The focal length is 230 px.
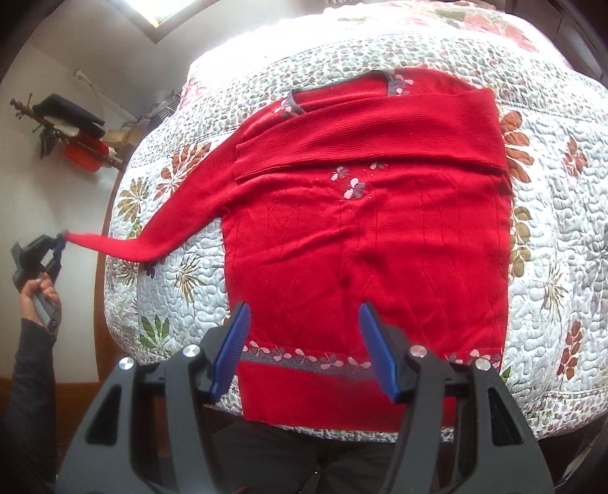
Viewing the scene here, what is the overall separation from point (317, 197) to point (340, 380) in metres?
0.245

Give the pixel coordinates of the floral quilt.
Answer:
(570, 227)

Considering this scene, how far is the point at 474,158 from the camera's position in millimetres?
226

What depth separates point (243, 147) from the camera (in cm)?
38.2

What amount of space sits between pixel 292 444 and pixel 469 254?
1.319ft

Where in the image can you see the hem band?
[304, 357]

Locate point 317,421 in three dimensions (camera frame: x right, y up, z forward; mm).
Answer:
(18, -256, 279)

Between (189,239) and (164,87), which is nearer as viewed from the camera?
(189,239)

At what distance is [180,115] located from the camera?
50.8cm

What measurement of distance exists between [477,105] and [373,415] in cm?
45.8

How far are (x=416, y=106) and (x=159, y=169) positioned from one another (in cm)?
57.3

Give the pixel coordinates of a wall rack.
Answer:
(72,129)

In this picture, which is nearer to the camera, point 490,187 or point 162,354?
point 490,187

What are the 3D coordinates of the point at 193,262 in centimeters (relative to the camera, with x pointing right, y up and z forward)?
(-20.1, -2.4, 38.7)

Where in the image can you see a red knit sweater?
[364, 236]

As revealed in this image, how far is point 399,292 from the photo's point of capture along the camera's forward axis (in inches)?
9.79

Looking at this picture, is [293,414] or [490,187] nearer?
[490,187]

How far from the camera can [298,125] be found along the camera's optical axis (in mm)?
331

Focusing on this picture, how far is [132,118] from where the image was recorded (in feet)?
5.840

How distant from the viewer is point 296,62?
348 millimetres

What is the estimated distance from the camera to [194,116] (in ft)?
1.537
